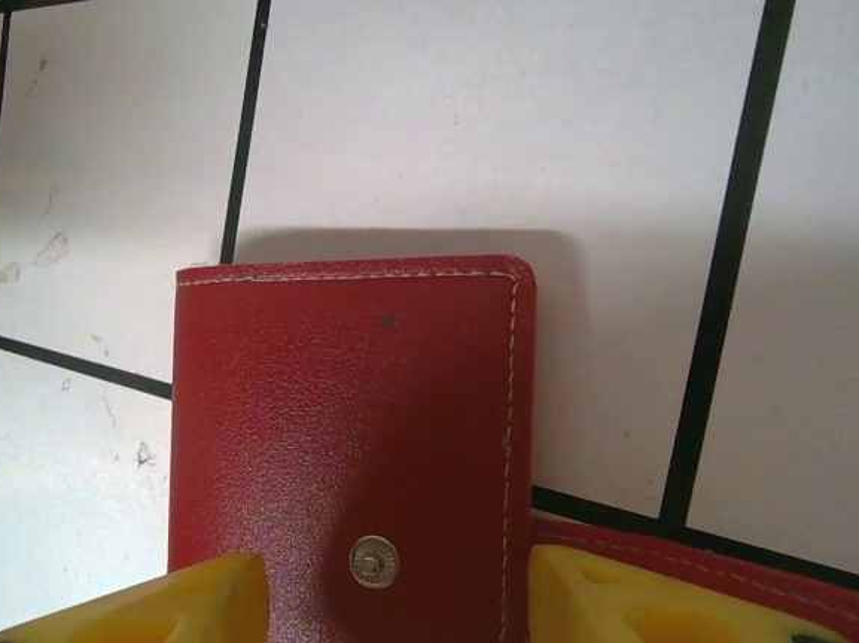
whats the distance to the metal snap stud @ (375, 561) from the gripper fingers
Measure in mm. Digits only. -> 9
